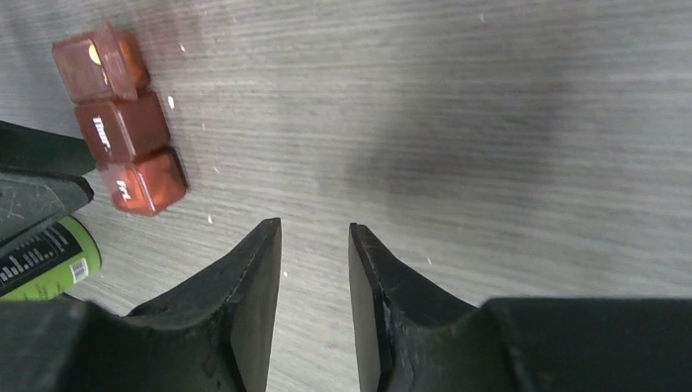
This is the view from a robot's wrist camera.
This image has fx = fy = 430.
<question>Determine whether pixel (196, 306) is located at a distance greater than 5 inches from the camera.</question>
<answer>Nope.</answer>
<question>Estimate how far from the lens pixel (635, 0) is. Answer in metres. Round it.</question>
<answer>0.10</answer>
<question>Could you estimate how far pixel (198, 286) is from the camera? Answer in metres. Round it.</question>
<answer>0.09</answer>
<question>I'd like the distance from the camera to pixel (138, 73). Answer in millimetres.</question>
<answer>185</answer>
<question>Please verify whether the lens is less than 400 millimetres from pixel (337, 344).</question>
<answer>Yep.</answer>
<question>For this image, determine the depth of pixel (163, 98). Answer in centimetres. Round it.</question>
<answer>19</answer>
